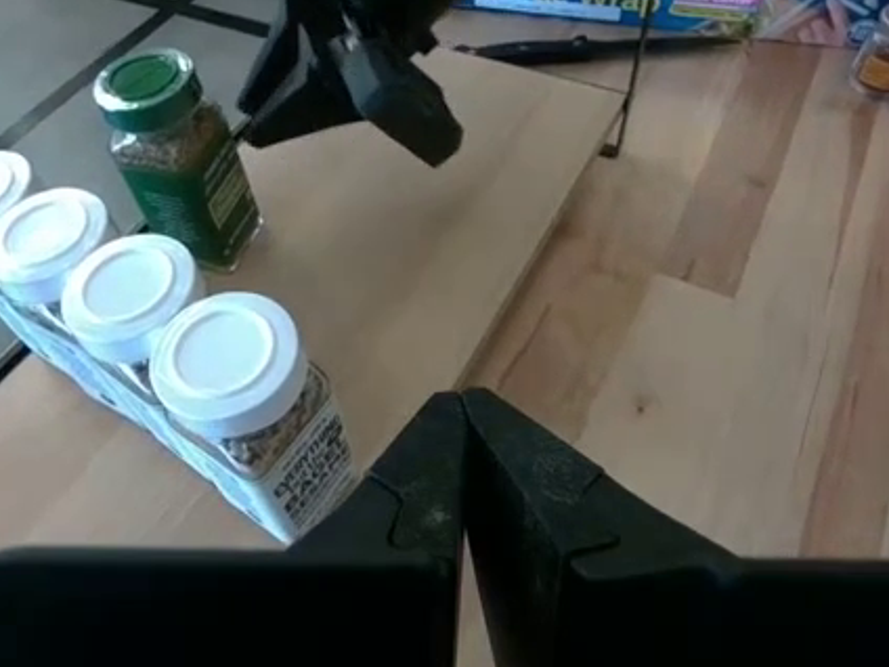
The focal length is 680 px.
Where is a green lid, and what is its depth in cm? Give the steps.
Position in the image: (145, 91)
Opposite edges: (101, 108), (195, 73)
Apparent span = √((195 - 101)² + (108 - 73)²) = 100 px
True span ≈ 4.1 cm
Distance = focal length · true span / apparent span = 680 · 4.1 / 100 = 27.9 cm
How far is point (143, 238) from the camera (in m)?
0.229
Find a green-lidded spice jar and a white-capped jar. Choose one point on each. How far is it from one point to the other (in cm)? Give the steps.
Green-lidded spice jar: pixel (172, 143), depth ≈ 29.6 cm
White-capped jar: pixel (240, 384), depth ≈ 19.1 cm
Gap across the image ≈ 10.6 cm
Depth gap = 29.6 - 19.1 = 10.5 cm
Distance = √(gap across the image² + depth gap²) = √(10.6² + 10.5²) = 14.9 cm
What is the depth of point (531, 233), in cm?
35.7
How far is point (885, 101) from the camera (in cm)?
45.4
